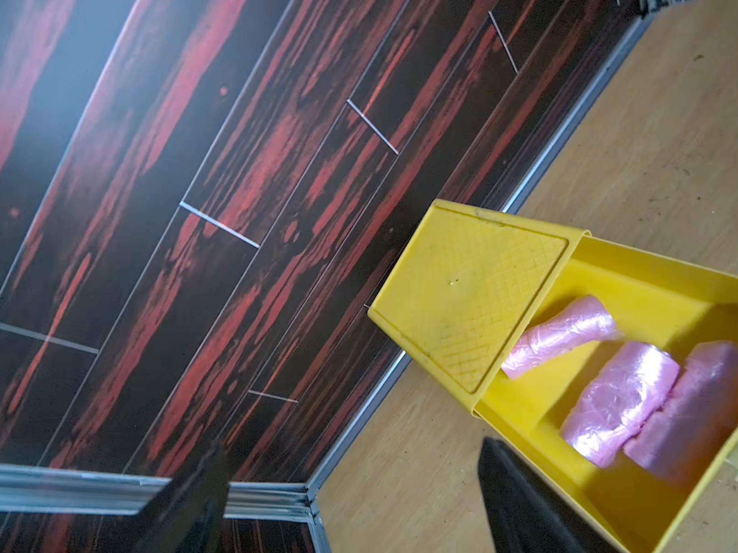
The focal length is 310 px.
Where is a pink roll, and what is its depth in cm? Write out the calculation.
Position in the image: (628, 390)
Edges: (577, 450), (662, 351)
Size in the image = √((662 - 577)² + (450 - 351)²) = 130 px
True size ≈ 9.7 cm
Depth = focal length × true size / size in the image = 310 × 9.7 / 130 = 23.1 cm
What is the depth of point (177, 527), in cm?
6.8
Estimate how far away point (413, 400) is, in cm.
58.3
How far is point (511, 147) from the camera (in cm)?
57.3
